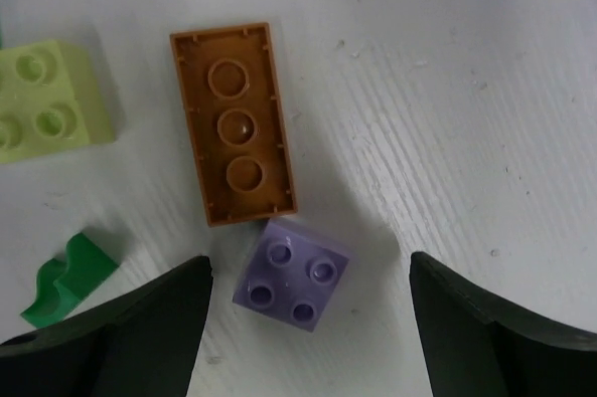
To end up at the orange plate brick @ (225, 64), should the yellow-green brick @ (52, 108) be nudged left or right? right
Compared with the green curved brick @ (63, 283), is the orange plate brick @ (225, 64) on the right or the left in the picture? right
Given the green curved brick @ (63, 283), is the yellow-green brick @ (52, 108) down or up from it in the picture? up
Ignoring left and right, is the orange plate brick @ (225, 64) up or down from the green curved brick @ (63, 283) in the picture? up
